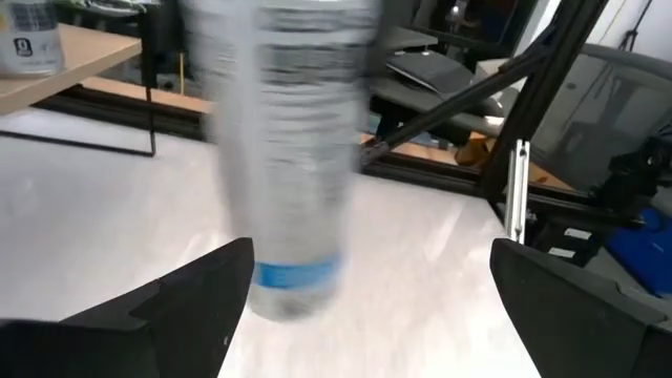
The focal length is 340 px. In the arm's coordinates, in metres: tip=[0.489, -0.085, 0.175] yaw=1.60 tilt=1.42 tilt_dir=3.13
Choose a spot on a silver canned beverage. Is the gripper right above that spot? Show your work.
Silver canned beverage: pixel (32, 50)
Spot straight below the gripper: below the picture
Offset right in the picture ≈ -0.233 m
Offset up in the picture ≈ 0.170 m
Picture right, in the arm's axes = (cos(yaw), sin(yaw)) = (cos(1.60), sin(1.60)) = (-0.029, 1.000)
Picture up, in the arm's axes = (-sin(yaw), cos(yaw)) = (-1.000, -0.029)
Move = offset right × picture right + offset up × picture up = -0.233 × (-0.029, 1.000) + 0.170 × (-1.000, -0.029) = (-0.163, -0.238) m
Goal = tip + move = (0.489, -0.085) + (-0.163, -0.238) = (0.326, -0.323) m
Length of the move = √((-0.163)² + (-0.238)²) = 0.288 m
Lined up (within 0.02 m)? 0.288 ≥ 0.02, so no
